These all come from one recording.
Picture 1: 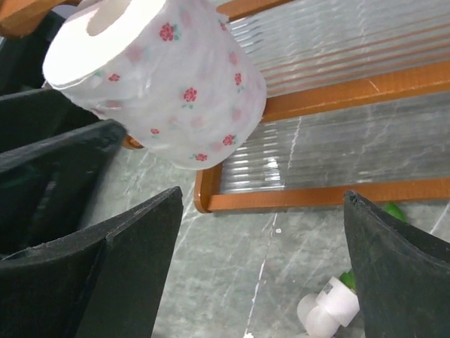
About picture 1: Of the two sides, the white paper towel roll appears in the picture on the left.
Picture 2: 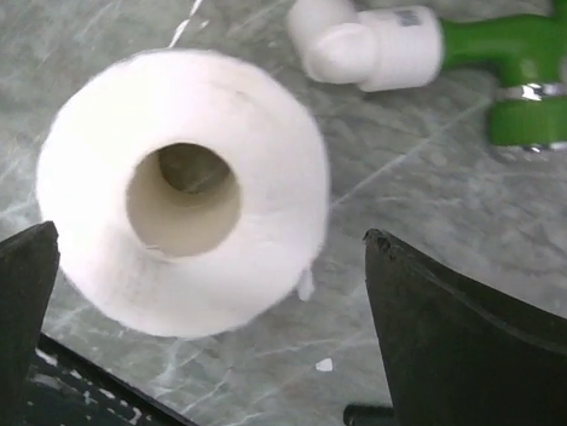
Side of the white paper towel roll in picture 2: left.
